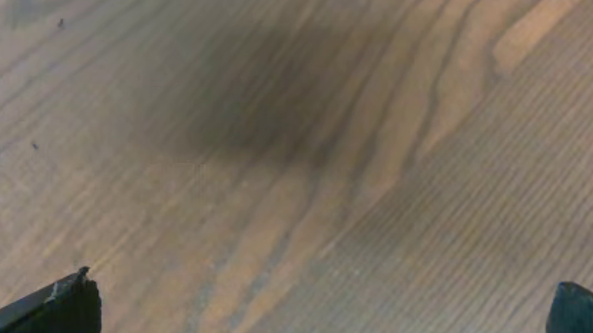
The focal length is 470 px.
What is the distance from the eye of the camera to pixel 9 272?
286 mm

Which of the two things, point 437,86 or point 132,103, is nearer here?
point 437,86

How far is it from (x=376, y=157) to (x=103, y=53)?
0.192 m

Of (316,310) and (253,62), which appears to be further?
(253,62)

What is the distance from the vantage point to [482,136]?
0.826ft

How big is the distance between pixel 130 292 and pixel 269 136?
0.118m

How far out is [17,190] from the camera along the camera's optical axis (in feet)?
0.976

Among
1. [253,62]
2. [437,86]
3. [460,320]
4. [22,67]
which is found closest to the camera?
[460,320]

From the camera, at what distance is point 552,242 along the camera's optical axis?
9.21 inches

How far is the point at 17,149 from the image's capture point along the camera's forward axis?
0.998ft

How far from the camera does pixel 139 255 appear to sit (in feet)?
0.898

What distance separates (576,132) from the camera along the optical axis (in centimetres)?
24.3

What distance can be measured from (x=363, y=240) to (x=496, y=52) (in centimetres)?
13.3

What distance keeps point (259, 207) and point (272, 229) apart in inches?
0.57

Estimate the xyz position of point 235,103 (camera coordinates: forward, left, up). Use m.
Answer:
(0.283, 0.037, 0.038)

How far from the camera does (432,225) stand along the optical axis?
247mm

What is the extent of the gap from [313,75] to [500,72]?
0.108 meters

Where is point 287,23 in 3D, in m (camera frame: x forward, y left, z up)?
(0.289, 0.005, 0.090)

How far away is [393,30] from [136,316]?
22.2cm

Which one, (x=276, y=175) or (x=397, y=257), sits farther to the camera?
(x=276, y=175)

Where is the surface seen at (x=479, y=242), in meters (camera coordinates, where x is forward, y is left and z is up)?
(0.241, -0.096, -0.040)

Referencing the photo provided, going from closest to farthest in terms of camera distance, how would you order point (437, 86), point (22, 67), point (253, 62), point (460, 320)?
point (460, 320) → point (437, 86) → point (253, 62) → point (22, 67)

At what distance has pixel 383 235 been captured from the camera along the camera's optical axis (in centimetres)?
25.0
